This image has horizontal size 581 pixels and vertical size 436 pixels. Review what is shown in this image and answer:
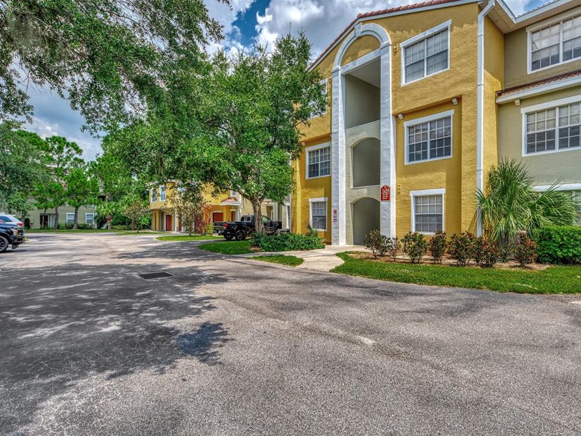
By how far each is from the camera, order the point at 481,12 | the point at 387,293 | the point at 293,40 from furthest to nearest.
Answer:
the point at 293,40, the point at 481,12, the point at 387,293

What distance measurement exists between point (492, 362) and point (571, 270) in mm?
7445

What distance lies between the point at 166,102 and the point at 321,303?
6.67 m

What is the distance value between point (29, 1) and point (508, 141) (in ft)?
52.2

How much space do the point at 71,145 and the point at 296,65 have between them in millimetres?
43298

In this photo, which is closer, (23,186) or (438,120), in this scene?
(438,120)

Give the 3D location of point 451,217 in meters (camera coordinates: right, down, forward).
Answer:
(6.90, -0.03, 13.59)

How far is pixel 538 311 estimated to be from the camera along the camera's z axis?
561cm

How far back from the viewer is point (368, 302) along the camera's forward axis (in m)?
6.45

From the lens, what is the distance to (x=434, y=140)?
47.1ft

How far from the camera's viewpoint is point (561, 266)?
382 inches

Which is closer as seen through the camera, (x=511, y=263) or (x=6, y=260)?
(x=511, y=263)

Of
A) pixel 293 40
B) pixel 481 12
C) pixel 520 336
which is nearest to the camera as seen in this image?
pixel 520 336

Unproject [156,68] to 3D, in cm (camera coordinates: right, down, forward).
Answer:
(-336, -377, 817)

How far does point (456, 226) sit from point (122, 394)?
13.4 meters

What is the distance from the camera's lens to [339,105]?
1782cm

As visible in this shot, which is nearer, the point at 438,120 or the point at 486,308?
the point at 486,308

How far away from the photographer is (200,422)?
273 centimetres

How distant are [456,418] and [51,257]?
16786 millimetres

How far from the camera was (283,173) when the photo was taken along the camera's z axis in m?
13.8

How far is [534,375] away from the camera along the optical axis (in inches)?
134

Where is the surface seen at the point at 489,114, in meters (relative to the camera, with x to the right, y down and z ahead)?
(8.23, -4.28, 13.02)

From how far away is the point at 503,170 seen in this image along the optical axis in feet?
39.7
